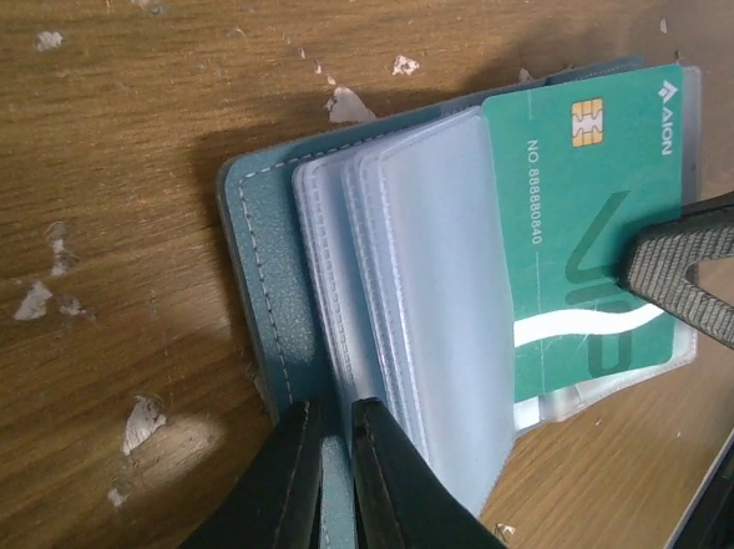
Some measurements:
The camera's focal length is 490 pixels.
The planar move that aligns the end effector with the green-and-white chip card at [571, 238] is 6.1 centimetres to the right and 2.2 centimetres up.
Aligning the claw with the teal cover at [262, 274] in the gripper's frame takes 1.3 centimetres to the left and 3.2 centimetres up.
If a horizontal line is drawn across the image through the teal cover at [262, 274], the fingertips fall below it.
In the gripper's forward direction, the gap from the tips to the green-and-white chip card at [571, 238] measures 4.5 centimetres.
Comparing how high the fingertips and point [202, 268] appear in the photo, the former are lower.
